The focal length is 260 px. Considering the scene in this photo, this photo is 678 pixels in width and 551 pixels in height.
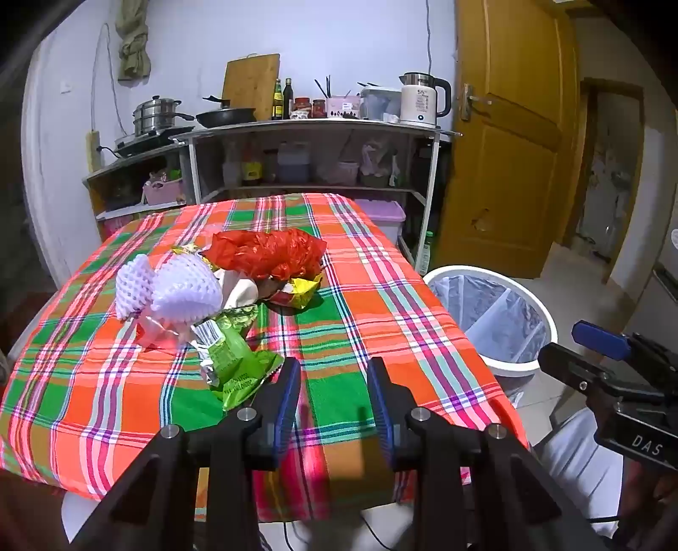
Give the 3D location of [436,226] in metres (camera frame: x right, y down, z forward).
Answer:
(0.508, -0.353, 1.215)

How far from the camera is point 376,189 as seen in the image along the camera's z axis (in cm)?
121.1

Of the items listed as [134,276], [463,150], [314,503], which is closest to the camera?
[314,503]

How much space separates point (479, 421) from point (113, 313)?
0.401 m

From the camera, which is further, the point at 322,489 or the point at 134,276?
the point at 134,276

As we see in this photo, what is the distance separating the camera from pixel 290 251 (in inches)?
9.61

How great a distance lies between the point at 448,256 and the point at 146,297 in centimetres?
130.3

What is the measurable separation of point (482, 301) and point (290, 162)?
110.3cm

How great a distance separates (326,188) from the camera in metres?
1.245

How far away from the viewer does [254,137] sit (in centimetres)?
108.5

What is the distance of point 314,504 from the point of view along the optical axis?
124mm

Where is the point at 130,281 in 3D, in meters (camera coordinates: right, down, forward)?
(-0.227, -0.016, 0.222)

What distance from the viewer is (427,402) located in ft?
0.582

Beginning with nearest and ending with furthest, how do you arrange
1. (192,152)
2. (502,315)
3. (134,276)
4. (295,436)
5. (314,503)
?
(314,503) → (295,436) → (134,276) → (502,315) → (192,152)

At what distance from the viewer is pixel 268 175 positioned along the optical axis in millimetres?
1229

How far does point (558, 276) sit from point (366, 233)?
1862 mm

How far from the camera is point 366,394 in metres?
0.182

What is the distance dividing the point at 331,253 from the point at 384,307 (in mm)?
128

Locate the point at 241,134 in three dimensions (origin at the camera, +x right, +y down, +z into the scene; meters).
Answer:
(-0.473, -0.811, 1.061)

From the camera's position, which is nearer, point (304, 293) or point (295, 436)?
point (295, 436)

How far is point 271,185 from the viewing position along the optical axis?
3.982ft

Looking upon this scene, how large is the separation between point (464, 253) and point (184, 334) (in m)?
1.340

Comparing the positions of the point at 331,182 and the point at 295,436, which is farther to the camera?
the point at 331,182
